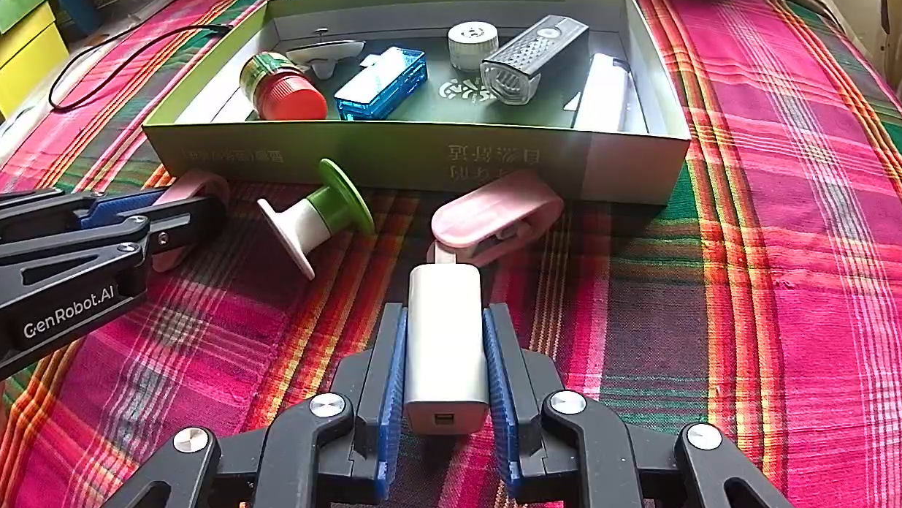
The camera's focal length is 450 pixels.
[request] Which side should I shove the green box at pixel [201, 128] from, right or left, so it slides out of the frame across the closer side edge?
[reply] Right
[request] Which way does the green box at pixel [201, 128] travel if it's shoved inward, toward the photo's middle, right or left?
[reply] Right
